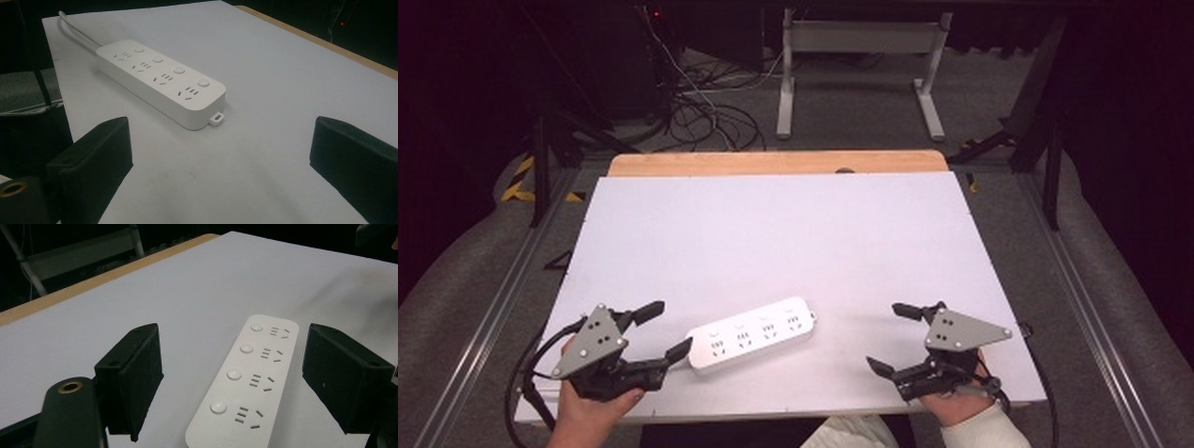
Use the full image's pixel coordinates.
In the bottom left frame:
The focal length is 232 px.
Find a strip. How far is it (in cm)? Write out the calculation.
Location: (245, 386)
Edge pixels: (214, 381), (280, 400)
Apparent size = √((280 − 214)² + (400 − 381)²) = 69 px
True size ≈ 6.7 cm
Depth = focal length × true size ÷ apparent size = 232 × 6.7 ÷ 69 = 22.5 cm
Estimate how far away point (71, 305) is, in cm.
42.3
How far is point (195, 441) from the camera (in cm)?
19.0
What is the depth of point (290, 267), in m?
0.50
